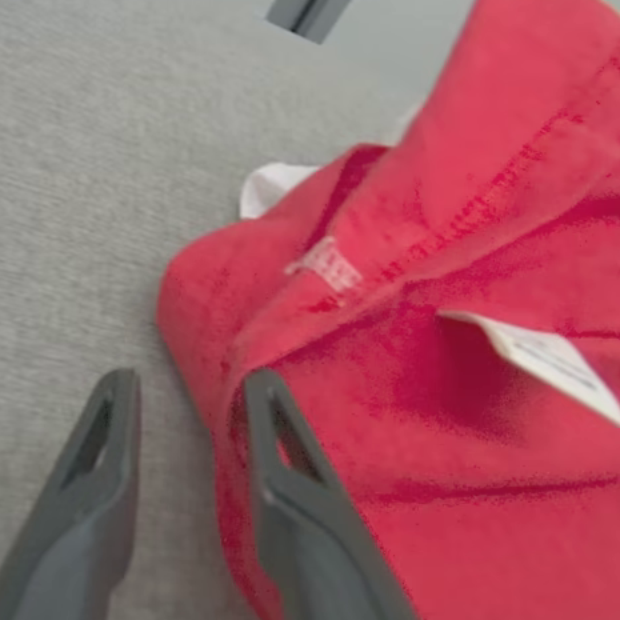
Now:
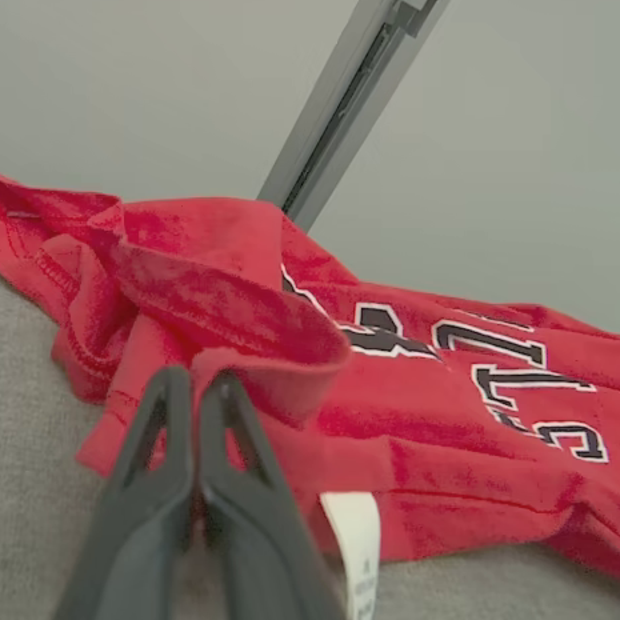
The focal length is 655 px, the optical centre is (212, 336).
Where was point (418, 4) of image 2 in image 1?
out of view
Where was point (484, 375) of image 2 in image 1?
hidden
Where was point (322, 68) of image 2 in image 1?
out of view
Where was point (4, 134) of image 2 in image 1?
out of view
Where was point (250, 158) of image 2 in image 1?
out of view
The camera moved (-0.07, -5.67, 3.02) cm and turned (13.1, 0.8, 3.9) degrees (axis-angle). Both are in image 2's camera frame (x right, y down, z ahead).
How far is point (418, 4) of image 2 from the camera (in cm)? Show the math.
In image 1: out of view, so can't triangulate
Estimated depth ≈ 54.3 cm
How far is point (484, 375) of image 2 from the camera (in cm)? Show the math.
In image 1: hidden, so can't triangulate
Estimated depth ≈ 31.0 cm
